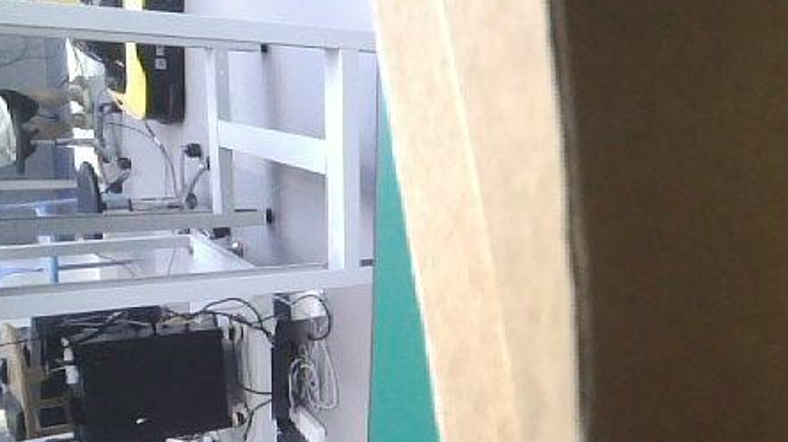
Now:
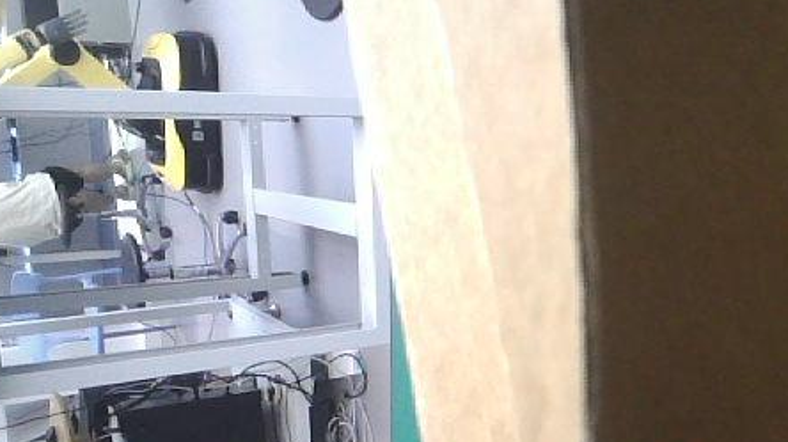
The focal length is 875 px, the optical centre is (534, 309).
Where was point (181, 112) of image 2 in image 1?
[144, 34]
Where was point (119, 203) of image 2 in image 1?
[76, 131]
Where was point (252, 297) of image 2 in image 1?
[214, 233]
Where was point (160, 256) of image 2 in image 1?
[118, 188]
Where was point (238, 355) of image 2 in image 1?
[198, 291]
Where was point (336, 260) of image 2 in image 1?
[303, 197]
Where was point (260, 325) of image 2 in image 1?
[221, 262]
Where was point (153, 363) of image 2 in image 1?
[110, 294]
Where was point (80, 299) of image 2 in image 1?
[34, 227]
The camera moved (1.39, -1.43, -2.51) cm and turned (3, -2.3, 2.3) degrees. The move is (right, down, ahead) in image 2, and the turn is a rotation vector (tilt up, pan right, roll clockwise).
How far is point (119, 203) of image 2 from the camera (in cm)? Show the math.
Same point in image 1: (76, 131)
Lens distortion: small
Corrected for the turn = (76, 131) rotated by (-3, 2.3, -2.3) degrees = (118, 199)
Parallax in y = 199 - 203 = -4 px, too small to triangulate
Estimated depth ~ 381.0 cm
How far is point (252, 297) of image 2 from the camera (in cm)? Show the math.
Same point in image 1: (214, 233)
Lens distortion: small
Corrected for the turn = (214, 233) rotated by (-3, 2.3, -2.3) degrees = (252, 292)
Parallax in y = 292 - 297 = -5 px, too small to triangulate
Estimated depth ~ 297.7 cm
